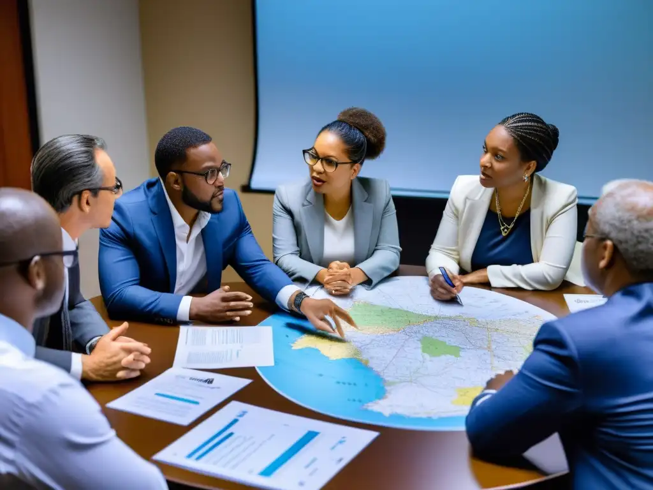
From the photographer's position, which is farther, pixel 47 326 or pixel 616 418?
pixel 47 326

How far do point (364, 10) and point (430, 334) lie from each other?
264 centimetres

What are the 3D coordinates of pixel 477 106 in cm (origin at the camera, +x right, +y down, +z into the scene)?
(94, -87, 385)

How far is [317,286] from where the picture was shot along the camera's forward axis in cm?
254

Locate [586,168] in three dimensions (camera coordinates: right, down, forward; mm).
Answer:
(1577, -465, 3727)

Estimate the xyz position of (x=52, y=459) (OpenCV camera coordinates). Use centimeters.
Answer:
(-43, 33, 96)

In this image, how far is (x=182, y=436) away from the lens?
1.39 metres

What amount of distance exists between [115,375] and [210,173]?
37.2 inches

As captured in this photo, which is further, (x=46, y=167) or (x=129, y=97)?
(x=129, y=97)

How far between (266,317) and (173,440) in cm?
87

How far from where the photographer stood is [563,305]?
2.37 m

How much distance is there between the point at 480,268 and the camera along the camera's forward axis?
287 cm

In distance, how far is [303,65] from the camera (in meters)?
4.16

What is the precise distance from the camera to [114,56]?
13.7ft

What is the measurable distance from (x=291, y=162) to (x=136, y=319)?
2.36m

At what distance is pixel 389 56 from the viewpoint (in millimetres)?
3965

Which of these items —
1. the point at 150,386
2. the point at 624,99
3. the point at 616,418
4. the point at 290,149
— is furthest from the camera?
the point at 290,149

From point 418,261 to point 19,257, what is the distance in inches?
118

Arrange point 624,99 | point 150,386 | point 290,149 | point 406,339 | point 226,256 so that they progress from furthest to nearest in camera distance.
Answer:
point 290,149
point 624,99
point 226,256
point 406,339
point 150,386

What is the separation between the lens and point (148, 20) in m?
4.39

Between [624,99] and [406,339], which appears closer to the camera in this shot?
[406,339]

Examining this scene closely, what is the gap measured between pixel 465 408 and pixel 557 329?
1.38 ft

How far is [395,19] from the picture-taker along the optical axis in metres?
3.91
